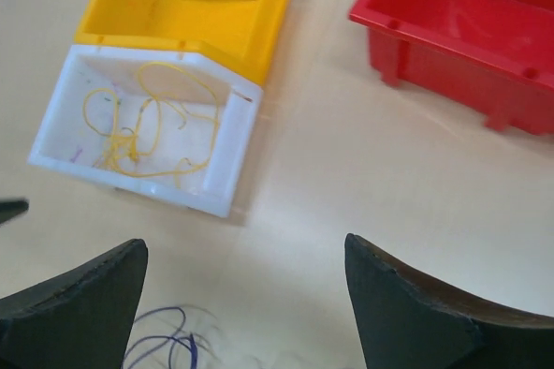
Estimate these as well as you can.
If this photo were cut into a left photo and a right photo, which one, right or left, would the red bin seen at column 502, row 21 mostly be missing from?
A: right
B: left
B
Which way must the camera pan, right or left, for the red bin seen at column 502, row 21 to arrive at the middle of the frame?
A: left
B: right
B
